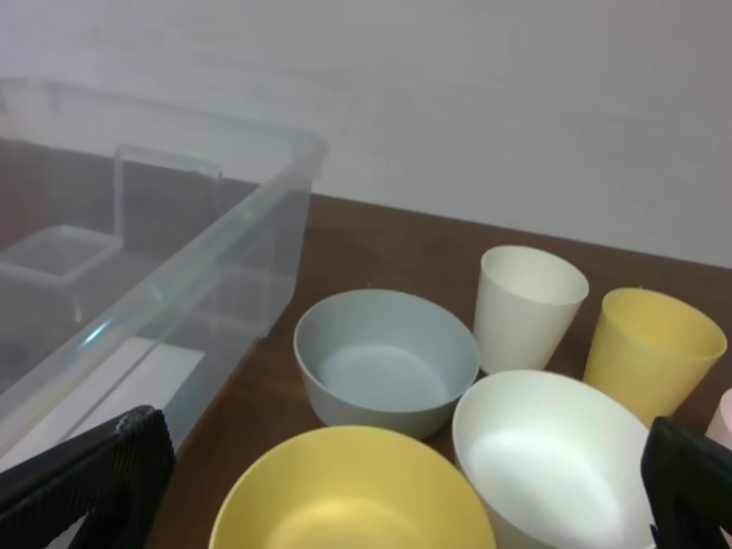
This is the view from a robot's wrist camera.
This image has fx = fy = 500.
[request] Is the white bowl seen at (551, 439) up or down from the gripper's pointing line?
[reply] down
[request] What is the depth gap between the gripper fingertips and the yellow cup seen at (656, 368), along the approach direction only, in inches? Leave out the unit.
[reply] 6.9
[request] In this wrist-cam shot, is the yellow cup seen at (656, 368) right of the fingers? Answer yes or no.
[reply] yes
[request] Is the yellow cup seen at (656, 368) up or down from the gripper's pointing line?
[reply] down
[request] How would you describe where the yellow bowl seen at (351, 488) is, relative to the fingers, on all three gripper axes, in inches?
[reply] left: 1.0, down: 5.6, forward: 4.7
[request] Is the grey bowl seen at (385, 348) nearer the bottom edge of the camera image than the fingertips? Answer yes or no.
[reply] no
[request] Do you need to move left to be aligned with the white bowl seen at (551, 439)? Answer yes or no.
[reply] no
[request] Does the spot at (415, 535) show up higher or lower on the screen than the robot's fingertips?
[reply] lower
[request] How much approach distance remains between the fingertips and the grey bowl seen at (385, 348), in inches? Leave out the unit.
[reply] 9.8
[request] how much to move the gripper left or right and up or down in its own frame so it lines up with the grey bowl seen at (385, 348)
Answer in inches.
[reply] left: 0.5, down: 5.5
